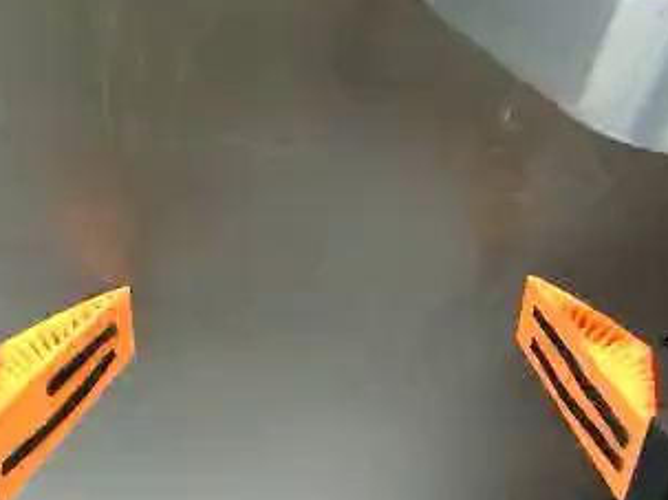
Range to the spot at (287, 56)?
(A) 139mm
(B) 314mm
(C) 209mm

A

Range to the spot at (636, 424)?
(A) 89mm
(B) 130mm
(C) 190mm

B

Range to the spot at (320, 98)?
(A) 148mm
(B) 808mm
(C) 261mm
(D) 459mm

A

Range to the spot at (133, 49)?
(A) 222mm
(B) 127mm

B

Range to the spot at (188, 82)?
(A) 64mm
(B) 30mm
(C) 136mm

C

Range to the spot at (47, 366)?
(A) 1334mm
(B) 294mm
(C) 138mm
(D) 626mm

C

